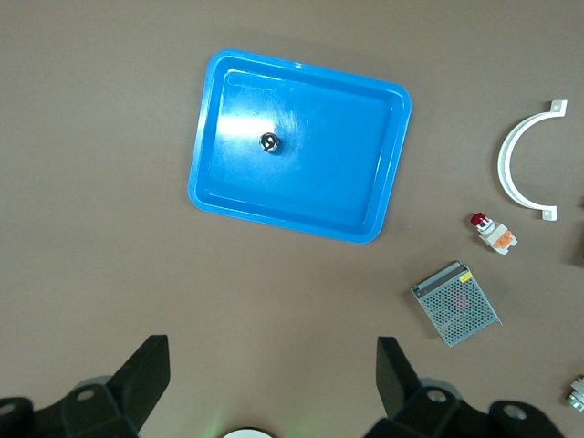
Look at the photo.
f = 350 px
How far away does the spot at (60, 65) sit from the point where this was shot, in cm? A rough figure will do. 59 centimetres
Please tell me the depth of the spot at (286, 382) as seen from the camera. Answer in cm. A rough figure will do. 68 centimetres
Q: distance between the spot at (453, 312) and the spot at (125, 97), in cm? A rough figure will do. 67 centimetres
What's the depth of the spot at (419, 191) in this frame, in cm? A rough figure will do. 61 centimetres
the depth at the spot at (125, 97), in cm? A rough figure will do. 60 centimetres
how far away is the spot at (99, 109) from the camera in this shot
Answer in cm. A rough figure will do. 60 centimetres
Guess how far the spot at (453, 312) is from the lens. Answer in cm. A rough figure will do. 61 centimetres
